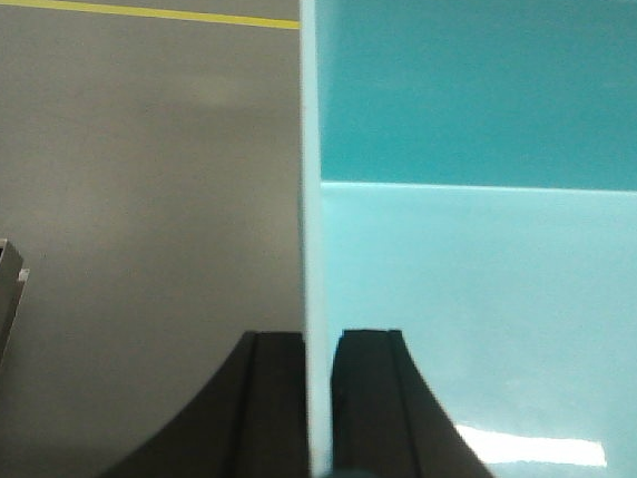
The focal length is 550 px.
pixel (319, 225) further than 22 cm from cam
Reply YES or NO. NO
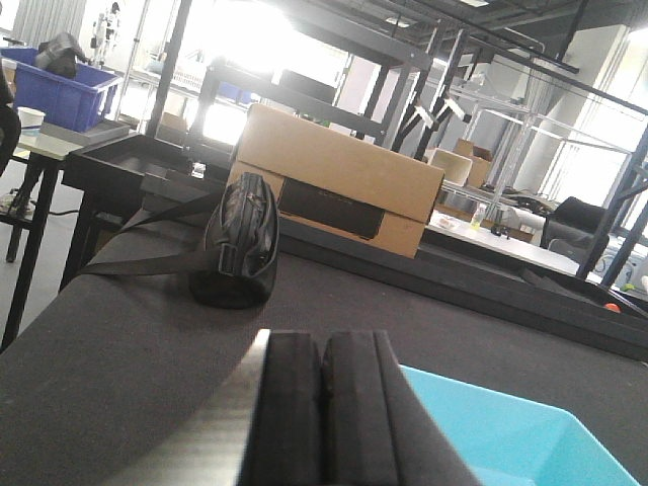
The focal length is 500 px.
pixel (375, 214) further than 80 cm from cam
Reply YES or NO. YES
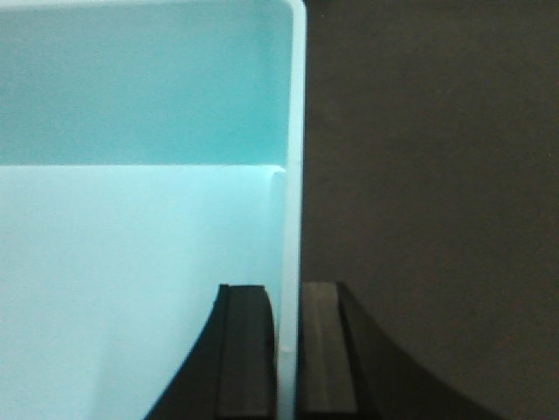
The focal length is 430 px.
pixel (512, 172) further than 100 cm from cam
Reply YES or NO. NO
